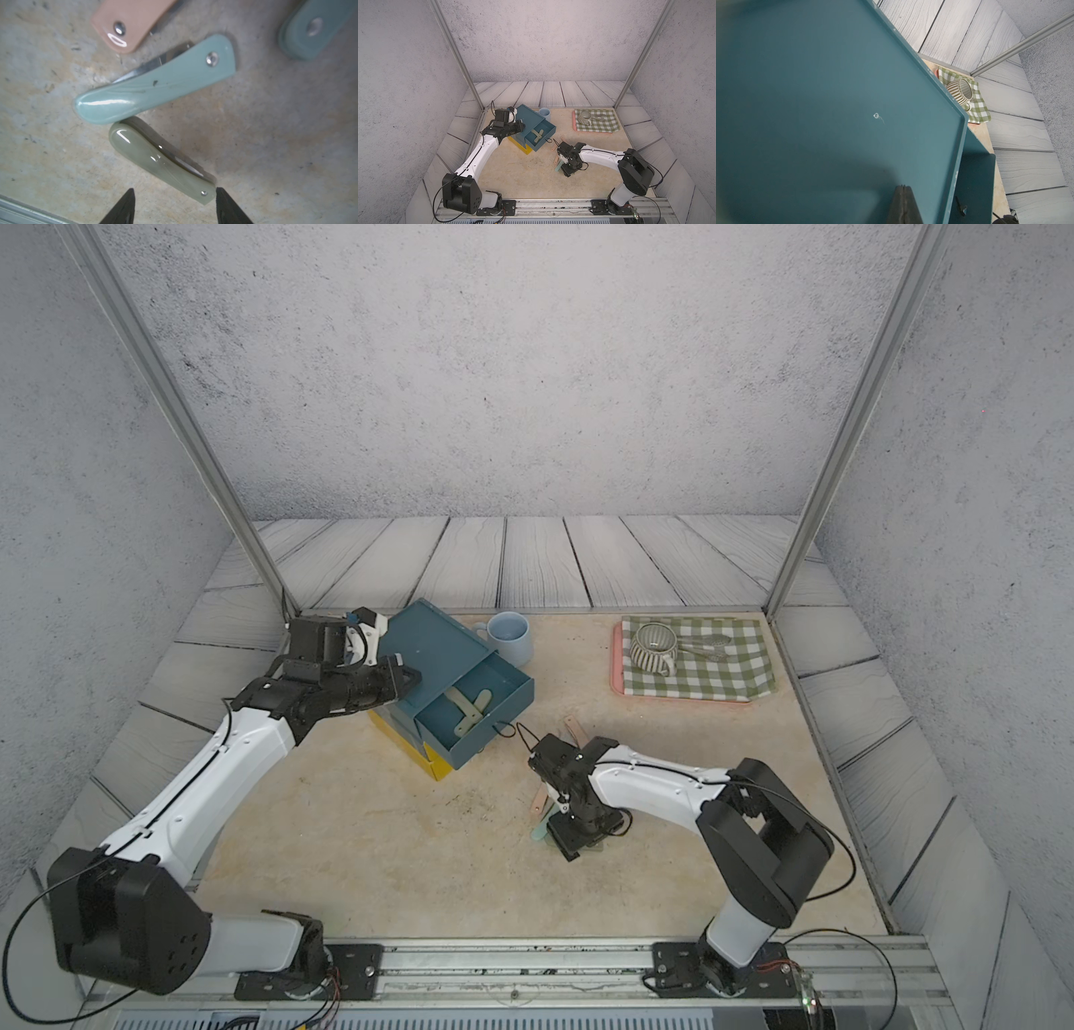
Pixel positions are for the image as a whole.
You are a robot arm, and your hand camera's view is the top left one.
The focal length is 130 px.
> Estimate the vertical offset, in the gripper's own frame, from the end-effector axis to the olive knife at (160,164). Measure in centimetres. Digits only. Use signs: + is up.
+1.7
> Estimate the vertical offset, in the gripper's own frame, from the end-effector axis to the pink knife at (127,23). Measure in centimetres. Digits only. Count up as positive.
+9.9
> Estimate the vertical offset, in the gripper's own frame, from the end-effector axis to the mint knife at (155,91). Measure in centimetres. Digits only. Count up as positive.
+6.9
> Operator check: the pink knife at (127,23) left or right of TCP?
left
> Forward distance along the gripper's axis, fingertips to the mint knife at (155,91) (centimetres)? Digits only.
0.7
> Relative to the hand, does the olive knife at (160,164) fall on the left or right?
left
